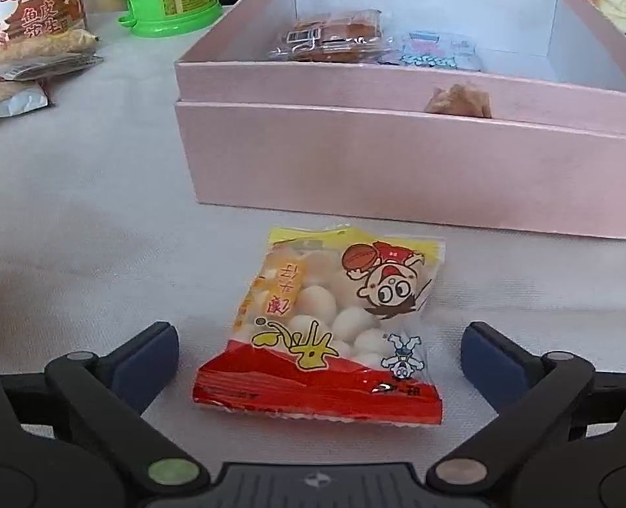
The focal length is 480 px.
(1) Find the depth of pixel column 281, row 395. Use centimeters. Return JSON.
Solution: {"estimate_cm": 11.7}
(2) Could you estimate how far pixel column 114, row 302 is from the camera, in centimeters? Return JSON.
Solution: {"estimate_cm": 17.4}
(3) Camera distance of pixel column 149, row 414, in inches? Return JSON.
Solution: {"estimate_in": 5.6}
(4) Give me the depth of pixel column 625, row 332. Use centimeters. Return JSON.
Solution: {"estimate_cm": 15.1}
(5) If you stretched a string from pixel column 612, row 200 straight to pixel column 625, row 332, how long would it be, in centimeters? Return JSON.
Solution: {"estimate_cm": 5.3}
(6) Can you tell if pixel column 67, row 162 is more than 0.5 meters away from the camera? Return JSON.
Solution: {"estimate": false}
